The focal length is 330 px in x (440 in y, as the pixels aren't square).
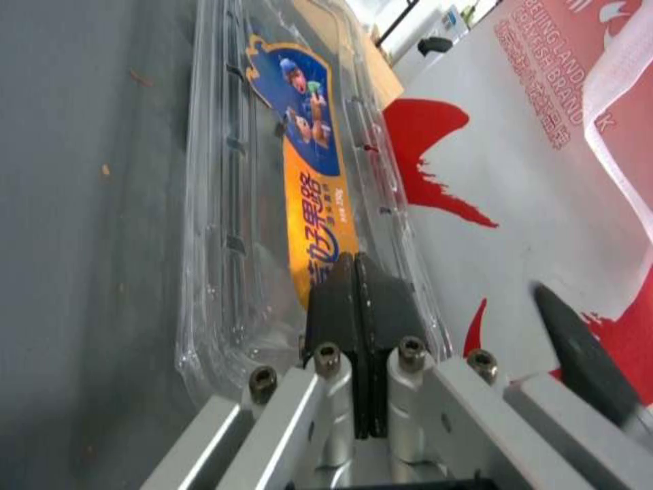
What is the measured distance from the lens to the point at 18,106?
10.1 centimetres

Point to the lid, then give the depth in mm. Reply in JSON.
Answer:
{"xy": [306, 197], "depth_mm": 162}

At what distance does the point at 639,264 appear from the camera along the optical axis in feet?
0.683

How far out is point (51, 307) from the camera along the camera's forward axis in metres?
0.090

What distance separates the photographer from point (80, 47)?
0.413 feet

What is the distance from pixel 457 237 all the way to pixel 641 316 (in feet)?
0.404

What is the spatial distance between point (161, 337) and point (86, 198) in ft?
0.139

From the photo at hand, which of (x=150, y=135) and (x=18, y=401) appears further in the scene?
(x=150, y=135)

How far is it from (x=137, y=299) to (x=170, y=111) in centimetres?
7.4

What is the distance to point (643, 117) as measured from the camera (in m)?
0.199

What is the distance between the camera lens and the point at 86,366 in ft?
0.298

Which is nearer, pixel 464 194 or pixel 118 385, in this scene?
pixel 118 385

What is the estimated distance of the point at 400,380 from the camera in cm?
9.1

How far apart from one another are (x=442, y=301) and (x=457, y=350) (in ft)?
0.112

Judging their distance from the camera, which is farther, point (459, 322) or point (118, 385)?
point (459, 322)

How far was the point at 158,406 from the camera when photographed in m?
0.102

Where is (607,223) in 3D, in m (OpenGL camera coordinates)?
(0.189, 0.014, -0.216)

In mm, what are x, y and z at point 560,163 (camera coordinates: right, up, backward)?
(169, 47, -232)
